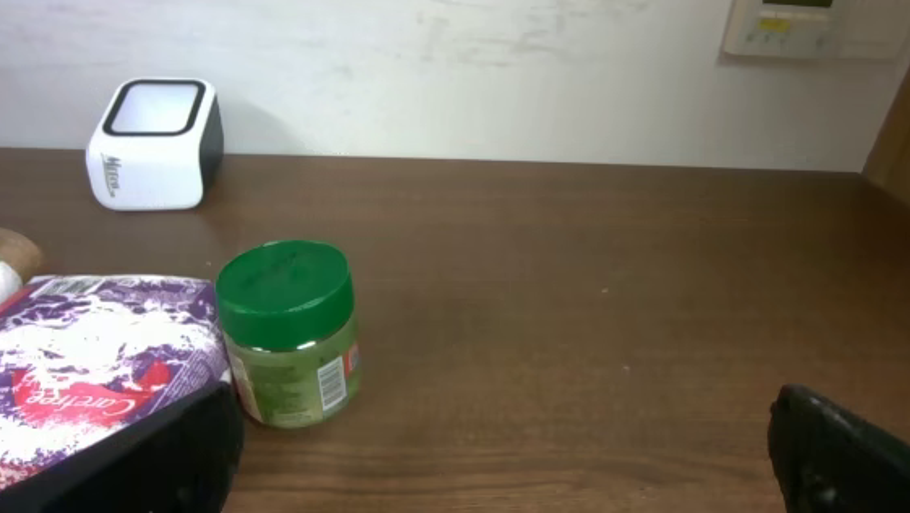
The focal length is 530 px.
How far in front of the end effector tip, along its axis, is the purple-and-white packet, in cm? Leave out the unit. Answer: 12.9
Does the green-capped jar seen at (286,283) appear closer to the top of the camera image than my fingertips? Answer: yes
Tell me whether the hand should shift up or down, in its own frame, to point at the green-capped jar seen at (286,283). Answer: down
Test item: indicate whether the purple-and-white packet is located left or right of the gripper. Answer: left
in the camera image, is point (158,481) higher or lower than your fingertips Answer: lower
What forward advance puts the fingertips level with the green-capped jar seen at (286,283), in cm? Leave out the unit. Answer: 15.5
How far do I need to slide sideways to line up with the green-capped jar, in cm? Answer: 10.9 to the left
